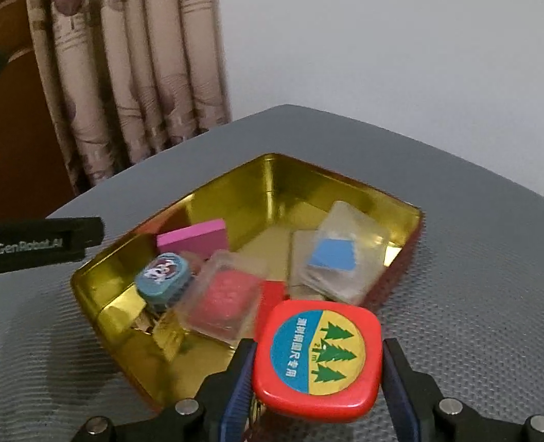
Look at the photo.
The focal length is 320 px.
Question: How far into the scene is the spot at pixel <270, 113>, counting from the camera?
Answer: 62.2 centimeters, roughly.

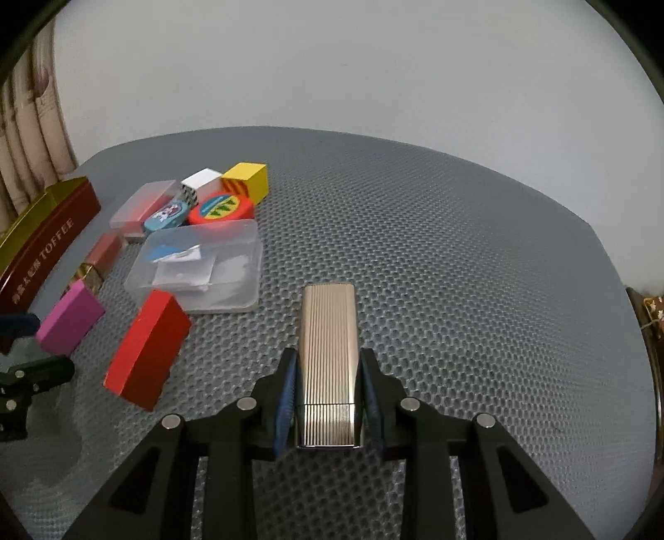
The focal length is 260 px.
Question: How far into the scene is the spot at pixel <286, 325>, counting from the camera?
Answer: 14.6 centimeters, roughly.

